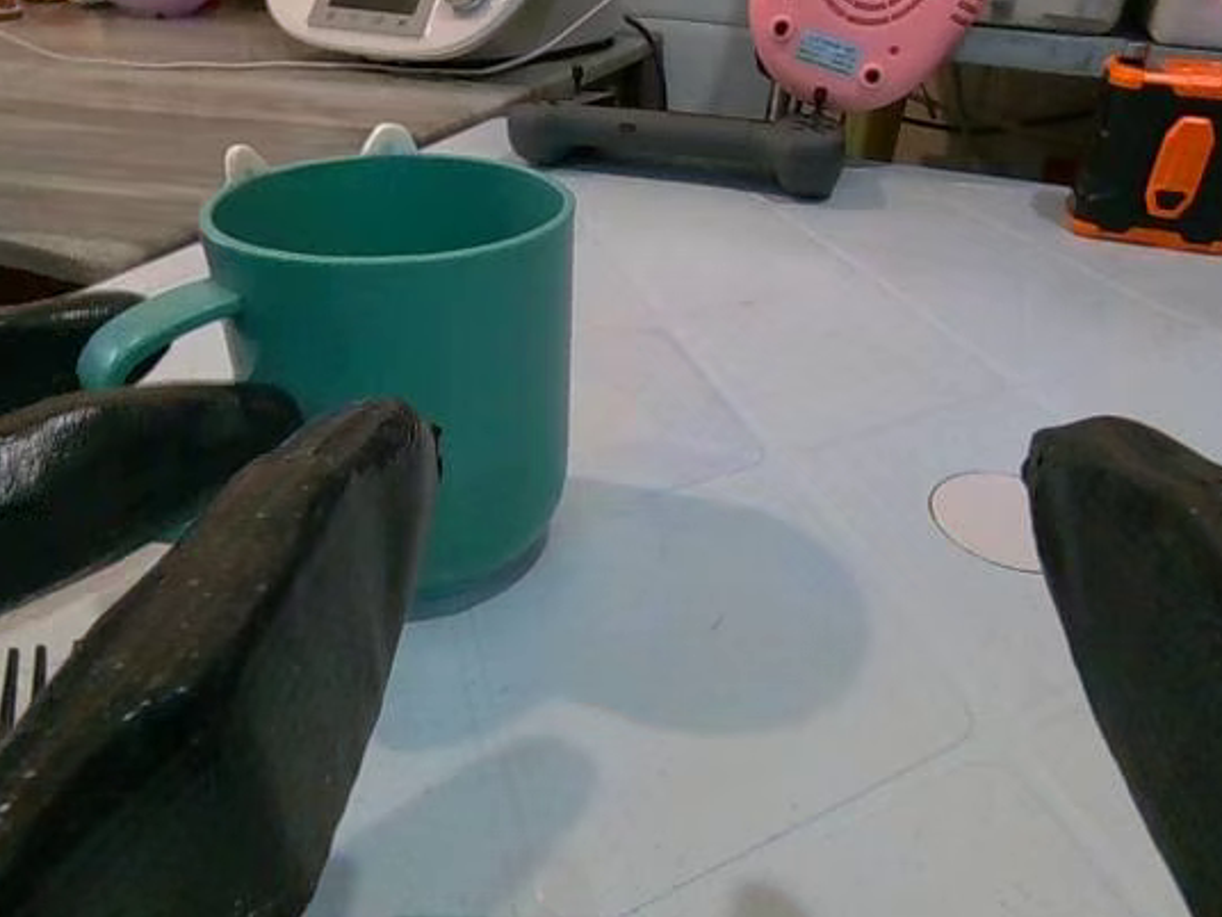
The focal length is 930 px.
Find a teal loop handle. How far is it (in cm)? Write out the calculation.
Position in the image: (151, 325)
Edges: (79, 375), (220, 287)
Size in the image = sqrt((220 - 79)^2 + (375 - 287)^2) = 166 px
Real size: about 3.2 cm
Distance from the camera = focal length * real size / size in the image = 930 * 3.2 / 166 = 17.9 cm
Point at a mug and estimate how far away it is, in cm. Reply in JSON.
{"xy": [395, 272], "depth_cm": 17.7}
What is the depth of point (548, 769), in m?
0.194
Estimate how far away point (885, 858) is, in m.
0.178
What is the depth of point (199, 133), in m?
0.607
